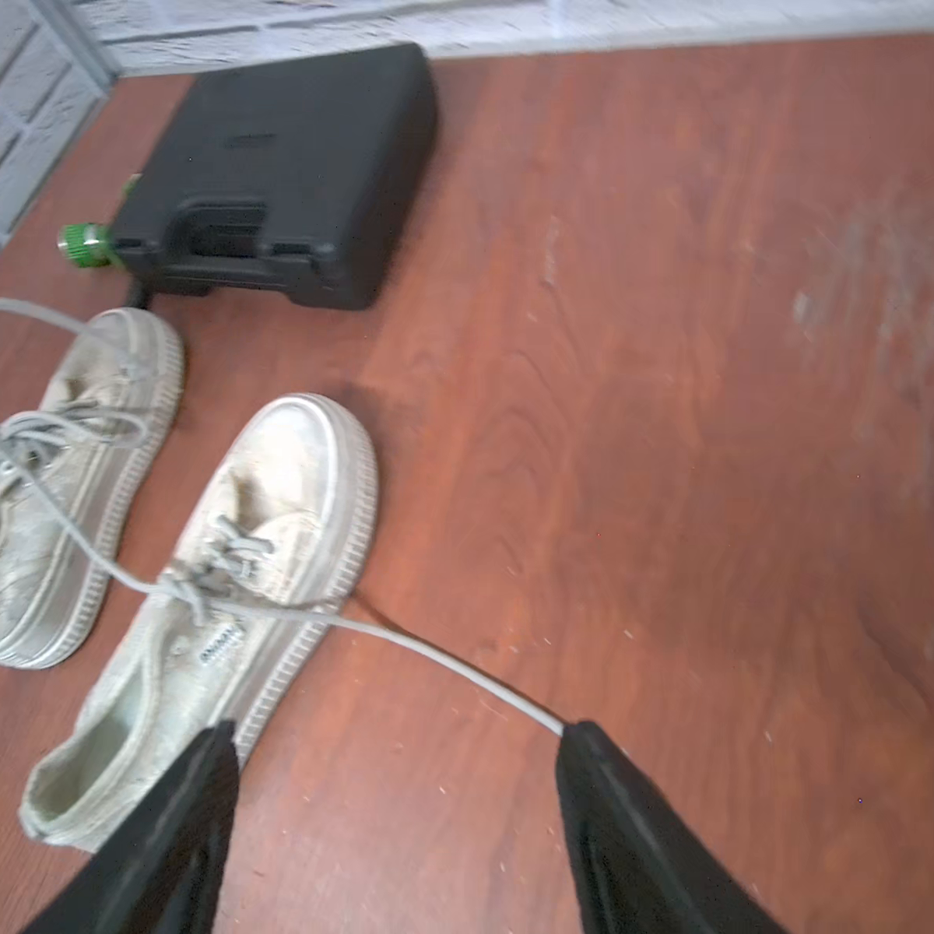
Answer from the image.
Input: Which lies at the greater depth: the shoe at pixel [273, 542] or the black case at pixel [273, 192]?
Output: The black case is the more distant one.
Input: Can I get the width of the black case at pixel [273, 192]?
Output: I'd put it at 216 mm.
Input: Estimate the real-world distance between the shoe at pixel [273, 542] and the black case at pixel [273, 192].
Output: roughly 224 mm
